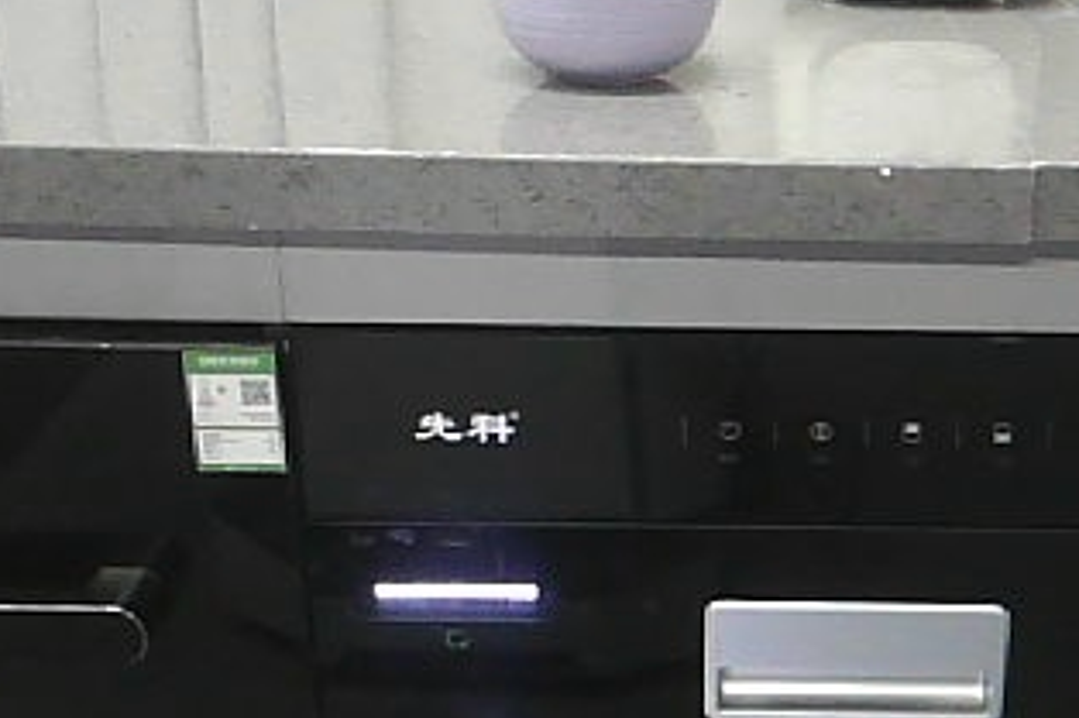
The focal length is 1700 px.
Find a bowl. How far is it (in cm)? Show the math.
Position in the image: (609, 22)
Edge pixels: (499, 20), (709, 20)
Size in the image = 709 - 499 = 210 px
Real size ≈ 11.5 cm
Distance from the camera = focal length * real size / size in the image = 1700 * 11.5 / 210 = 93.1 cm
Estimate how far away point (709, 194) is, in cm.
81.7
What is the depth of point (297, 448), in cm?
87.5
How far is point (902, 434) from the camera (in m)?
0.882
